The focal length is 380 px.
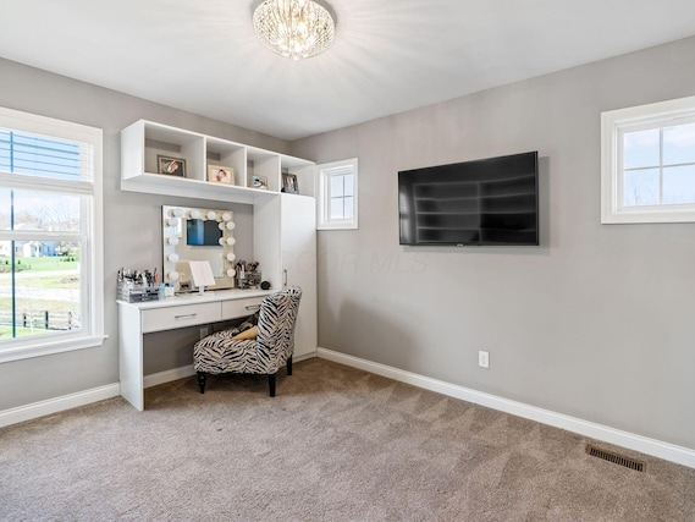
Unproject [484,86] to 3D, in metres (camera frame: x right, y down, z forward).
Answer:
(1.06, -1.36, 2.91)

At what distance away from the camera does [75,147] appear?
292cm

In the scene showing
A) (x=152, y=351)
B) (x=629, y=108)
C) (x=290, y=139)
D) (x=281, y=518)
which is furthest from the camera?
(x=290, y=139)

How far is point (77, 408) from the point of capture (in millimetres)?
2881

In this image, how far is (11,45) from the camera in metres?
2.41

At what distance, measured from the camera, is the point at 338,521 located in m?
1.75

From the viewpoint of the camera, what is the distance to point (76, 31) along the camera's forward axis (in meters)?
2.24

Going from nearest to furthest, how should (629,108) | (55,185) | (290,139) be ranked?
(629,108) → (55,185) → (290,139)

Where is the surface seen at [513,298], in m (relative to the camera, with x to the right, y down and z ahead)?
(1.28, 0.29, 2.87)

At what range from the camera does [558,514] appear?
5.93 ft

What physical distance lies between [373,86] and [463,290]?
1796 mm

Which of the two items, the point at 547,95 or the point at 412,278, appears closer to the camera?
the point at 547,95

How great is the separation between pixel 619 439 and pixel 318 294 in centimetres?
287

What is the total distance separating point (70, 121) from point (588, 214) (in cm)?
382

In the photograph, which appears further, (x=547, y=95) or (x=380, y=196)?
(x=380, y=196)

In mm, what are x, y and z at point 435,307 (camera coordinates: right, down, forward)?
(776, 408, 3306)

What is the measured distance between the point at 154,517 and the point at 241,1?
101 inches

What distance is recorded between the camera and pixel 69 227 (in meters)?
2.93

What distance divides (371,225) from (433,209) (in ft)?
2.37

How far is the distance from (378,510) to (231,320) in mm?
2501

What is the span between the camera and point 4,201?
8.66ft

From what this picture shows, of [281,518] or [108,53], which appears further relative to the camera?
[108,53]

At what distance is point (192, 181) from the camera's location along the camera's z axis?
10.5 ft
